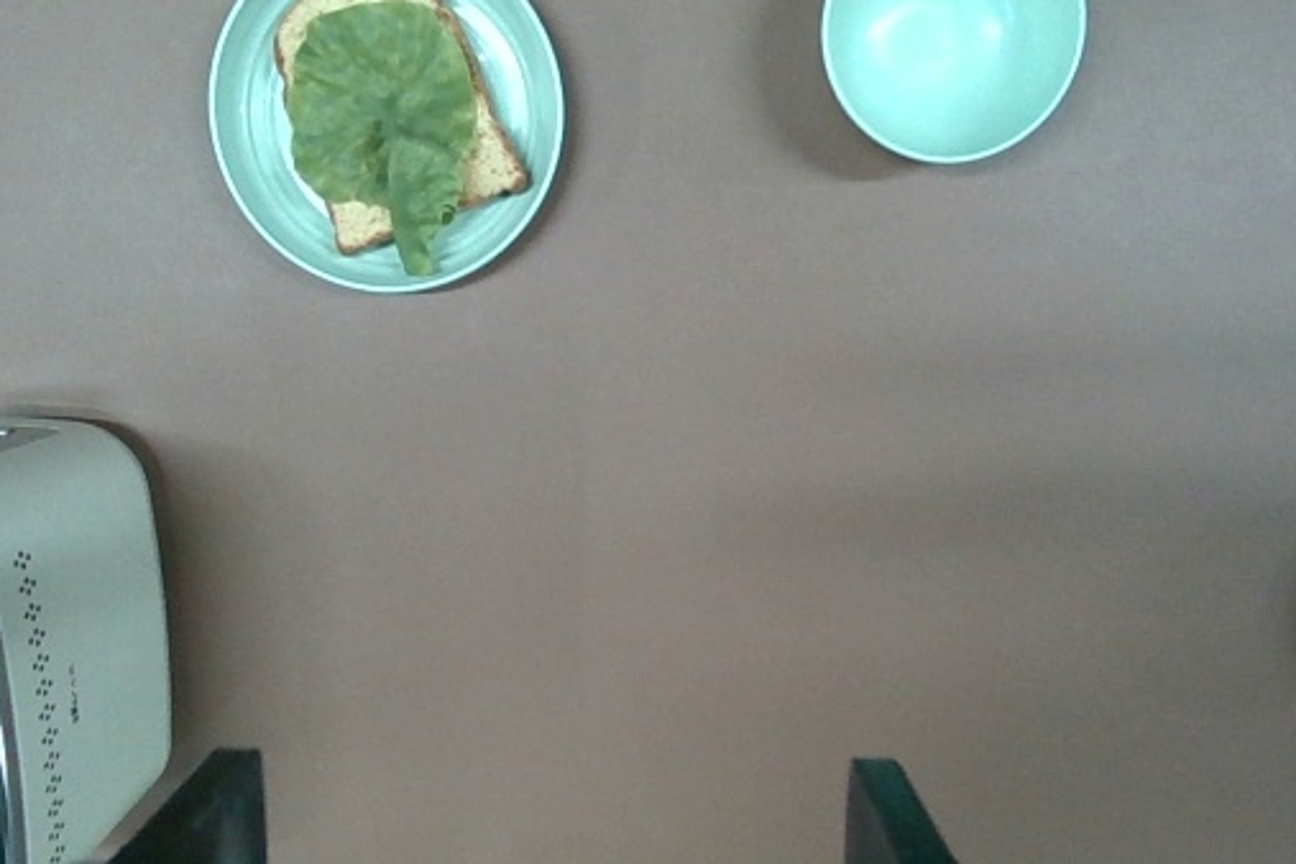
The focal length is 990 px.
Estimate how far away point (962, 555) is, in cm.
61.2
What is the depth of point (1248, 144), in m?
0.565
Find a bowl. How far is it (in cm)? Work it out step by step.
Position in the image: (954, 16)
Opposite edges: (821, 25), (1085, 25)
Size in pixels = 1085 - 821 = 264 px
Physical size ≈ 13.6 cm
Depth = focal length · physical size / size in pixels = 990 · 13.6 / 264 = 51.0 cm
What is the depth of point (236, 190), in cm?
55.6
